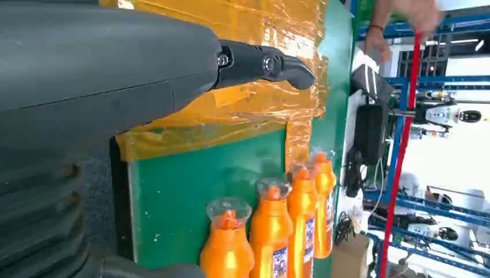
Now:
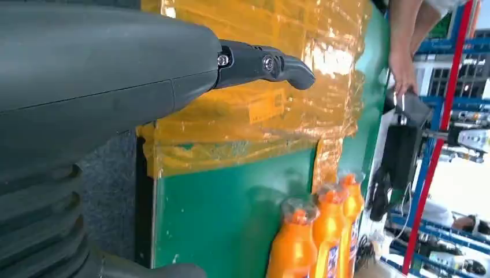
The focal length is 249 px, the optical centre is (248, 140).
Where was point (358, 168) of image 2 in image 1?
[329, 147]
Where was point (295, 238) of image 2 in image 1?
[271, 213]
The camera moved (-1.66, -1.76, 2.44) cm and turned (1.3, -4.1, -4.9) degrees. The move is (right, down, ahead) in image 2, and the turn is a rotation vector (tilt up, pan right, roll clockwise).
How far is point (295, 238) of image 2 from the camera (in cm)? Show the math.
In image 1: (271, 213)
Lens distortion: small
With the camera's turn undone = (271, 213) rotated by (-1.3, 4.1, 4.9) degrees = (283, 222)
Shift in y = 222 - 238 = -16 px
Pixels from centre = 222 - 140 = 82 px
Depth = (focal length · move down - pixels from centre · move ahead) / shift = (249 · (-1.76) - 82 · 2.44) / (-16) = (-438.24 - 200.08) / (-16) = -638.32 / (-16) = 39.9 cm
